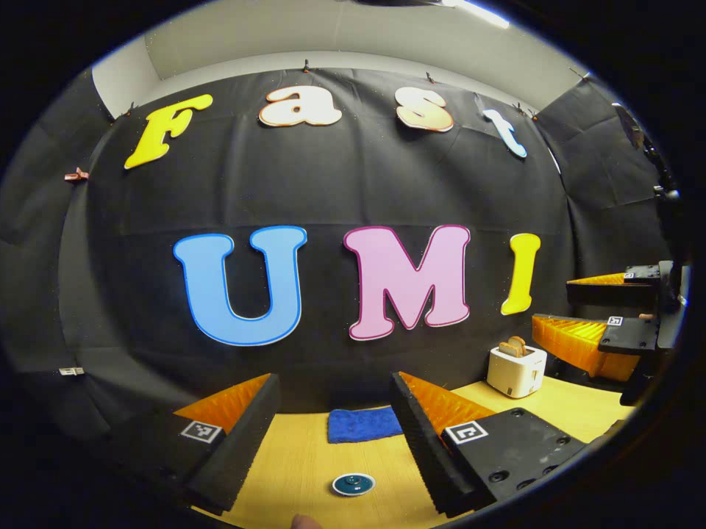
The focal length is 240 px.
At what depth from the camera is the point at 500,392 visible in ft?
1.828

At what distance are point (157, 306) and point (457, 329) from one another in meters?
0.822

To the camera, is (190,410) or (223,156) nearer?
(190,410)

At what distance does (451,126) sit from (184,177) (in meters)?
0.836

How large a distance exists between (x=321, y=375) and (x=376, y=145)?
724mm

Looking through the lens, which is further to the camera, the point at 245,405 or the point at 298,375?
the point at 298,375

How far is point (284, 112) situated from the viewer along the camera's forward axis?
1.727ft

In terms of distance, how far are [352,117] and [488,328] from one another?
836mm

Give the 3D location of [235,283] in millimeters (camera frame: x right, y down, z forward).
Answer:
(-267, 51, 482)

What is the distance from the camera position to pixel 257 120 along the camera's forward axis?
512 millimetres

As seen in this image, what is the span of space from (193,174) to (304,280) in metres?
0.436

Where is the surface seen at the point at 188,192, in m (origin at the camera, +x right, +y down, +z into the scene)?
(-0.406, -0.211, 0.451)

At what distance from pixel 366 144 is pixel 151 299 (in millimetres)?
742

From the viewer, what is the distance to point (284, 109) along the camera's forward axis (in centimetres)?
52.6

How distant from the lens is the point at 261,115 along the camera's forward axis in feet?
1.681

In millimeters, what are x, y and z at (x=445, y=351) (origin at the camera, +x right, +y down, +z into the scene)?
(278, 288, 607)

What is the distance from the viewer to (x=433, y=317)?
57.4cm

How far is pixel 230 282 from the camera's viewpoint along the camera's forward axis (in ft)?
1.571

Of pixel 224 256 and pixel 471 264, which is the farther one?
pixel 471 264

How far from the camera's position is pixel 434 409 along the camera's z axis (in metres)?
0.091

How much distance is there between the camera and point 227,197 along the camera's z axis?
478 millimetres
